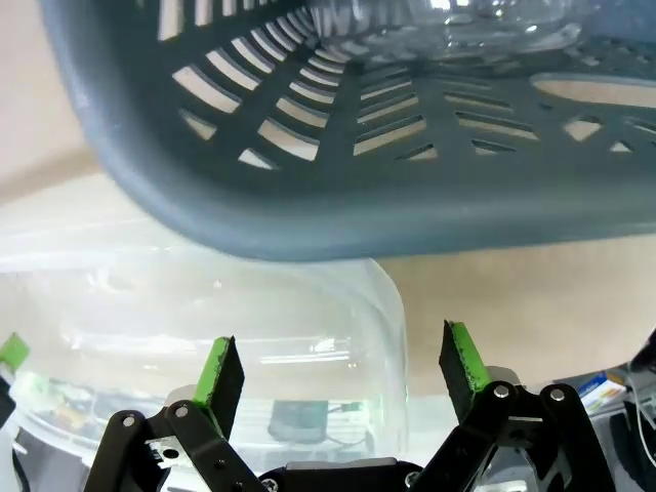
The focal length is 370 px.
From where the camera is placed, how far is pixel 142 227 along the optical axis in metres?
0.194

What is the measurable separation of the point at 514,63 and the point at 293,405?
0.958 feet

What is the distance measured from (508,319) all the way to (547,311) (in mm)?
28

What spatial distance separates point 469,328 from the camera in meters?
0.228

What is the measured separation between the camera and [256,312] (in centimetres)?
23.0

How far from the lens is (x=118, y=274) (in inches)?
8.70

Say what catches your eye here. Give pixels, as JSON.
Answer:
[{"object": "clear bottle", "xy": [461, 23]}, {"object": "dark grey lattice basket", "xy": [338, 196]}]

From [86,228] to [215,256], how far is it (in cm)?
8.9

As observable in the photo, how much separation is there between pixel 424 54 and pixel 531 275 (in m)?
0.138

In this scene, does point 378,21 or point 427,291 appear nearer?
point 378,21

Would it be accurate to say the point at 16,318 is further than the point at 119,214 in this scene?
Yes

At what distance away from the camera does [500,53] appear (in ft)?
0.418

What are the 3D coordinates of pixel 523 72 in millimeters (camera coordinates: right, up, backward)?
(81, 75, -127)

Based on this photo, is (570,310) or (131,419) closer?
(131,419)

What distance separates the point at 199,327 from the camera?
0.247 meters

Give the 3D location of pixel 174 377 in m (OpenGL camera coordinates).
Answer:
(-0.135, -0.109, -0.296)

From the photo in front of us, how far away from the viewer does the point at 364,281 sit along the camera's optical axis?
0.680ft

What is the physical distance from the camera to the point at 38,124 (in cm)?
15.4
